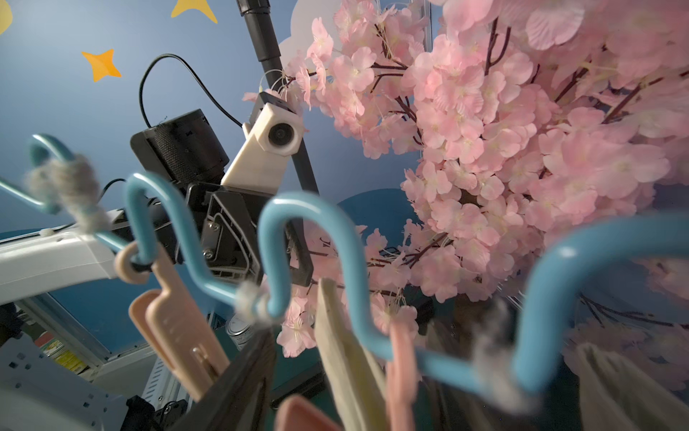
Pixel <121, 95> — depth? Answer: 478 millimetres
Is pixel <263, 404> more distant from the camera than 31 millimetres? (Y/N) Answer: Y
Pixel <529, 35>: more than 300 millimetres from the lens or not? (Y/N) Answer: N
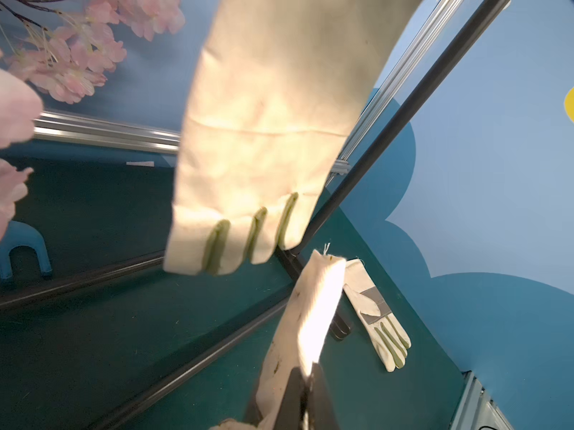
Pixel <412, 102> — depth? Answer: 321 millimetres
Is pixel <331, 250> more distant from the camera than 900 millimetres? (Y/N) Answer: N
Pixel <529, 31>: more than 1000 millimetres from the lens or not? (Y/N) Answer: N
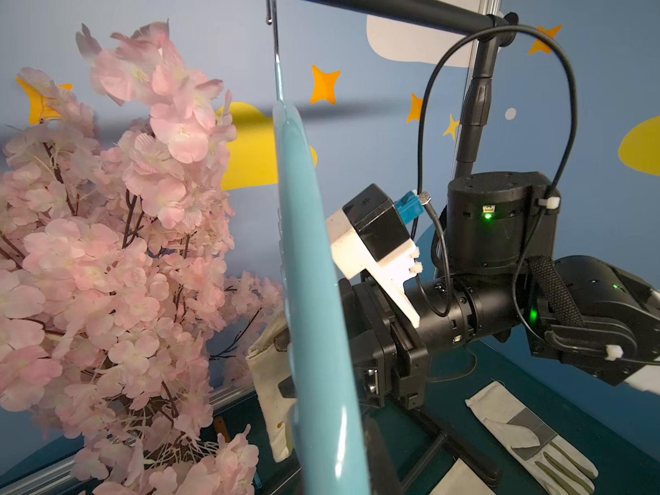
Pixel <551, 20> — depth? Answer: 575 millimetres
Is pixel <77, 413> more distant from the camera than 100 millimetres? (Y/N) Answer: Y
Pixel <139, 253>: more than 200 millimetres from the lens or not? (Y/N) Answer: Y
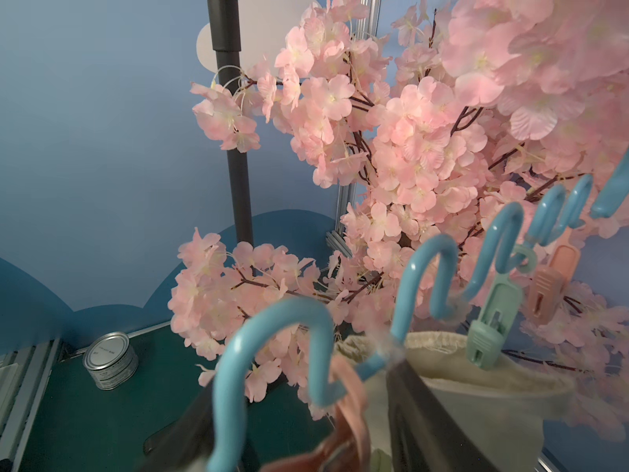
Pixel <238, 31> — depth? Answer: 242 millimetres
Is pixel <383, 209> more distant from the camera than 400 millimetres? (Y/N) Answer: N
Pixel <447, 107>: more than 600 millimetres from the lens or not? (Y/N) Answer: N
